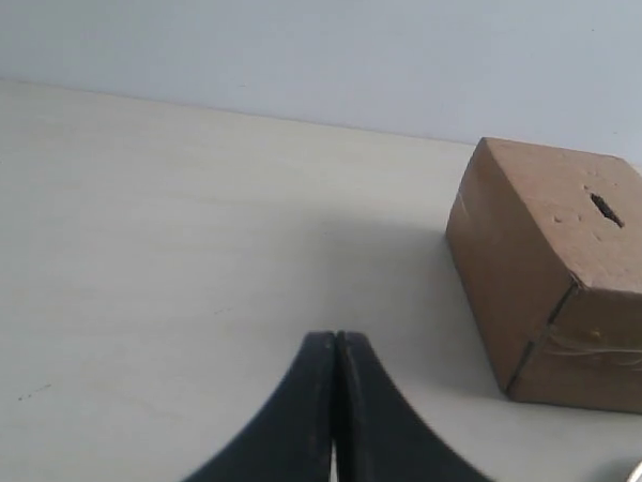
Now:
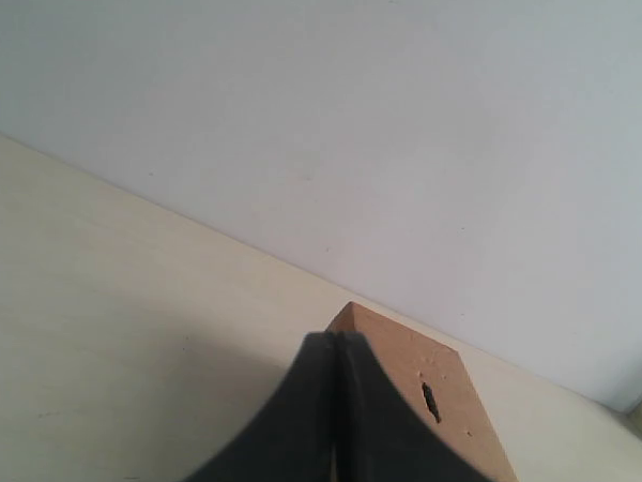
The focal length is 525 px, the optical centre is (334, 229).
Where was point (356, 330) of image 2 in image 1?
[497, 160]
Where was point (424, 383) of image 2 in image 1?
[592, 194]
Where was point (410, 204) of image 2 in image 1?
[522, 21]
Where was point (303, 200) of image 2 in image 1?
[400, 60]
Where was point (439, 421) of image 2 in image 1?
[622, 225]
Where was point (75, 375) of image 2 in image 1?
[233, 274]
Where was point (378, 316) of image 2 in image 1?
[518, 143]
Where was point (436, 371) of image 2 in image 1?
[602, 181]
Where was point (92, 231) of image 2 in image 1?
[208, 152]
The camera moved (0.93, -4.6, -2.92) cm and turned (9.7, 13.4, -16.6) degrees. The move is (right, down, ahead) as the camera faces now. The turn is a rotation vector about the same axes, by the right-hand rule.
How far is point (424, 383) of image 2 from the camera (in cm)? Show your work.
Match in image 1: (592, 194)
Lens distortion: small
With the camera's turn undone = (592, 194) rotated by (-9.7, -13.4, 16.6) degrees = (444, 335)
Shift in y = 335 - 383 = -48 px
Pixels from centre = 335 - 229 = 106 px
Depth = (focal length · move down - pixels from centre · move ahead) / shift = (525 · (-4.6) - 106 · (-2.92)) / (-48) = (-2415 - (-309.52)) / (-48) = -2105.48 / (-48) = 43.9 cm
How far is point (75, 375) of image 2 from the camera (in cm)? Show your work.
Match in image 1: (233, 274)
Lens distortion: small
With the camera's turn undone = (233, 274) rotated by (-9.7, -13.4, 16.6) degrees = (70, 319)
Shift in y = 319 - 375 = -56 px
Pixels from centre = 319 - 229 = 90 px
Depth = (focal length · move down - pixels from centre · move ahead) / shift = (525 · (-4.6) - 90 · (-2.92)) / (-56) = (-2415 - (-262.8)) / (-56) = -2152.2 / (-56) = 38.4 cm
